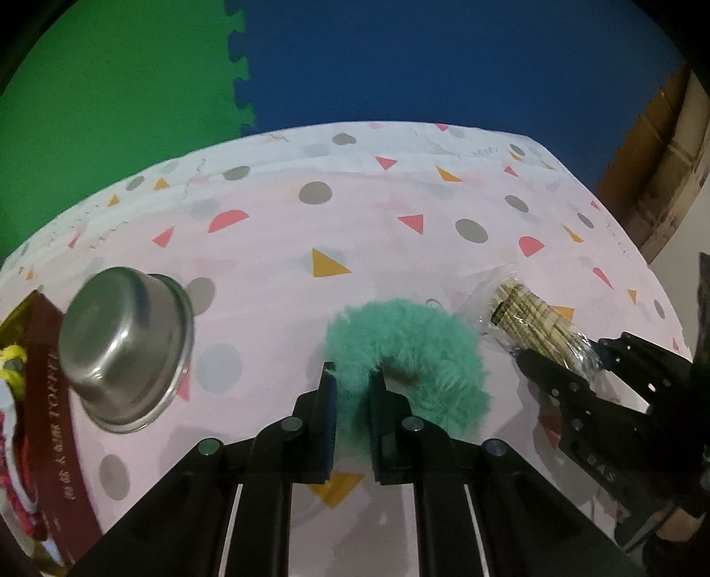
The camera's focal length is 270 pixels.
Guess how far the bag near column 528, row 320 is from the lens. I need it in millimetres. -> Around 156 mm.
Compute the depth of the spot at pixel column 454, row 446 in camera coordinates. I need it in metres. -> Around 0.071 m.
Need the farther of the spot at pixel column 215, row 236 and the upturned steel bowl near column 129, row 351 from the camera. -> The spot at pixel column 215, row 236 is further away.
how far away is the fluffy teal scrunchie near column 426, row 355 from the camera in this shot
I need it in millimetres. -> Depth: 128 mm.
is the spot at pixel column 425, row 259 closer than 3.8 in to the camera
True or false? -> False.
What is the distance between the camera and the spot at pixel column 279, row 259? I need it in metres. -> 0.195 m, roughly.
